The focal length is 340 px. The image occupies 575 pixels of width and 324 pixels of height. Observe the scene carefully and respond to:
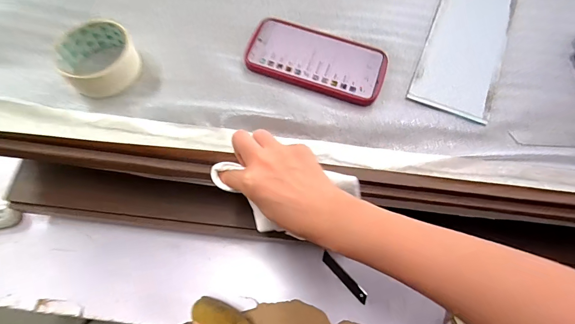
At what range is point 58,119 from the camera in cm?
38.2

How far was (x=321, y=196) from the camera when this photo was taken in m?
0.30

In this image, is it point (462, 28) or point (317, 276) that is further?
point (317, 276)

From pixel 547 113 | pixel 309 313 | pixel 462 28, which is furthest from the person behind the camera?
pixel 309 313

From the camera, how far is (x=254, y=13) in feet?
1.49

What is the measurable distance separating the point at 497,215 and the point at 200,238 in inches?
16.97

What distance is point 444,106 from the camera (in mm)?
412

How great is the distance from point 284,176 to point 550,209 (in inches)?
11.93

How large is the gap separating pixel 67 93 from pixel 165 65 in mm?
119

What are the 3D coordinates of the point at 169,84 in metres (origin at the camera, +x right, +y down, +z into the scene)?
(-0.144, -0.094, 0.404)

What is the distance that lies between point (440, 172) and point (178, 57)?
0.34 m

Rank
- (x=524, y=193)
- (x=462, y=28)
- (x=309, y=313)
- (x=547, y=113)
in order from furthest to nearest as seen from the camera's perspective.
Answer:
(x=309, y=313) > (x=462, y=28) > (x=547, y=113) > (x=524, y=193)

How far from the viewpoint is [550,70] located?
452 millimetres

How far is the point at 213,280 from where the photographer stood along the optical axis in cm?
55.2

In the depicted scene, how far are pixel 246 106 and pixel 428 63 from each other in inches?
9.42

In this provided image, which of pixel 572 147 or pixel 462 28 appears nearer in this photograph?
pixel 572 147

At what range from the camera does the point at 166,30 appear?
0.44 meters

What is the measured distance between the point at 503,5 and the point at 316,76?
290 mm

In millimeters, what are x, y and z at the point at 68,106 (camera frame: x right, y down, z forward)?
(-260, -66, 389)

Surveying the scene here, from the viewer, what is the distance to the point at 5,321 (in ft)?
2.23

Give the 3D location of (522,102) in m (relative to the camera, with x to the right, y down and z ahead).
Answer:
(0.281, -0.071, 0.416)

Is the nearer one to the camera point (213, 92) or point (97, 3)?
point (213, 92)

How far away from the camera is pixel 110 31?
0.41m
